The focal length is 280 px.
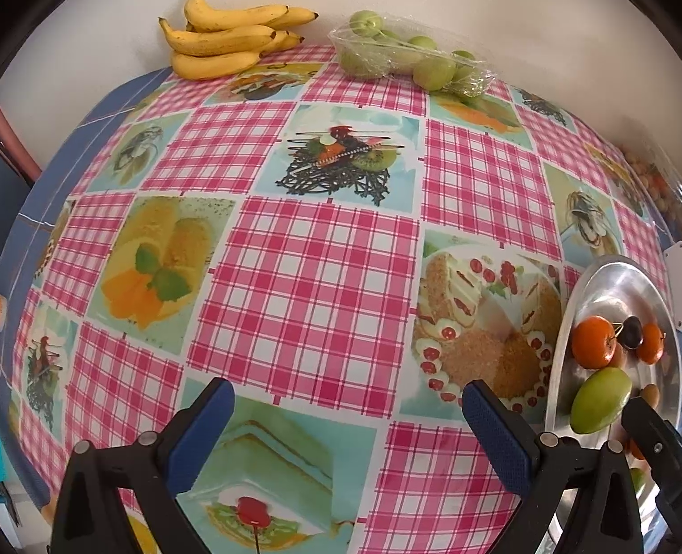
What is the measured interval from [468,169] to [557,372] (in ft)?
0.531

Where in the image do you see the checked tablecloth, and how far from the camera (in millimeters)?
[310, 293], 154 millimeters

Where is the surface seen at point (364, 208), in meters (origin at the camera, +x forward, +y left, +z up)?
(0.175, -0.015, 0.045)

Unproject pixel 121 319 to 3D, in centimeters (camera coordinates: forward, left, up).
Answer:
(14.8, 15.7, -2.6)

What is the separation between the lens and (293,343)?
0.468ft

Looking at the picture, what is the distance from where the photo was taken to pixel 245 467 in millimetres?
115

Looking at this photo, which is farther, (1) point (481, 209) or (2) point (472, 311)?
(1) point (481, 209)

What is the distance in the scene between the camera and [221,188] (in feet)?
0.615

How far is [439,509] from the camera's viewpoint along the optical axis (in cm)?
10.3

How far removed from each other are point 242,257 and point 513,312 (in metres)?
0.174

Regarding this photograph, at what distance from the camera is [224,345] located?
0.466ft

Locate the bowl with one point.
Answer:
[583,298]

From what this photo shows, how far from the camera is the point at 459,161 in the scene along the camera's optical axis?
0.194 metres

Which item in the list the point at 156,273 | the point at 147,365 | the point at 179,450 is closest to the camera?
the point at 179,450

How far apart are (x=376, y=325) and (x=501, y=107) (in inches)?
11.99

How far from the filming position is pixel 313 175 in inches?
7.41

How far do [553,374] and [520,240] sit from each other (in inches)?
4.05

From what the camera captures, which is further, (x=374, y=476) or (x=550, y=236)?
(x=550, y=236)

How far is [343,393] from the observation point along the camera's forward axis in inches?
5.21
